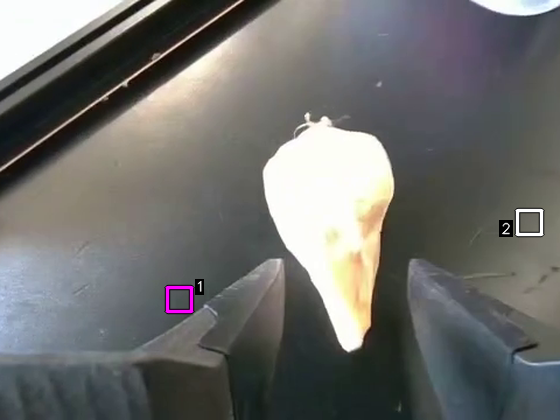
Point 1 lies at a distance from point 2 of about 5in.
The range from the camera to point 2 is 5in.
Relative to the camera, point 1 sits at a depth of 5in.
